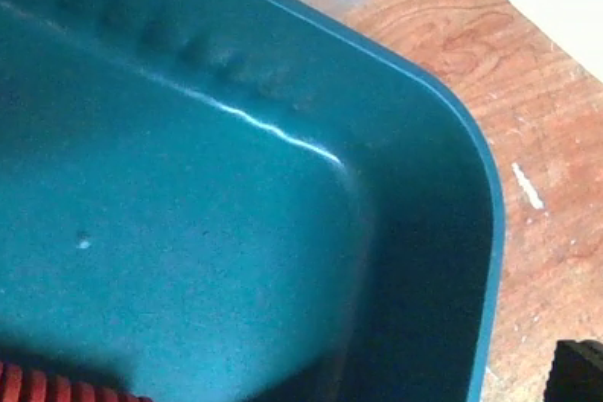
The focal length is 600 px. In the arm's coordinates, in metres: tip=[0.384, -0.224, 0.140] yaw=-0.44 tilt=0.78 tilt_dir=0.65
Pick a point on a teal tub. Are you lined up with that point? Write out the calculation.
Teal tub: at (430, 171)
Where the gripper would land if lowered straight down: (118, 332)
Gap right in the picture ≈ 0.097 m
Gap up in the picture ≈ 0.055 m
Picture right, in the arm's axes = (cos(yaw), sin(yaw)) = (cos(-0.44), sin(-0.44)) = (0.905, -0.426)
Picture up, in the arm's axes = (-sin(yaw), cos(yaw)) = (0.426, 0.905)
Move = gap right × picture right + gap up × picture up = 0.097 × (0.905, -0.426) + 0.055 × (0.426, 0.905) = (0.111, 0.008) m
New position = tip + move = (0.384, -0.224) + (0.111, 0.008) = (0.495, -0.216) m
Distance to move = √(0.111² + 0.008²) = 0.111 m
Lined up (within 0.02 m)? 0.111 ≥ 0.02, so no
